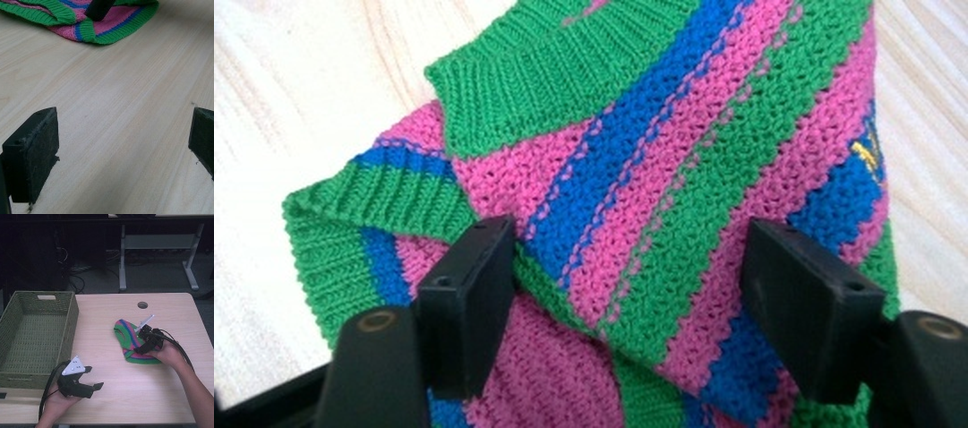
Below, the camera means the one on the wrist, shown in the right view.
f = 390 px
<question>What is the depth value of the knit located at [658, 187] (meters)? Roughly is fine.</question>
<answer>About 0.08m.</answer>
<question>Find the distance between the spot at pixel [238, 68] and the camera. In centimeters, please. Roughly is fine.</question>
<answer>Estimated at 11cm.</answer>
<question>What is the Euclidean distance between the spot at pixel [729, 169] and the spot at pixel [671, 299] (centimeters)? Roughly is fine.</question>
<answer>Straight line: 3cm.</answer>
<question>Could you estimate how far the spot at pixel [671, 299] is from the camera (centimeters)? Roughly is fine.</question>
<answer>8cm from the camera.</answer>
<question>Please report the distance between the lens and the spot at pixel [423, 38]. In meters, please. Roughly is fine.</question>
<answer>Approximately 0.12m.</answer>
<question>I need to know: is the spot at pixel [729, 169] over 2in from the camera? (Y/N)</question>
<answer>Y</answer>
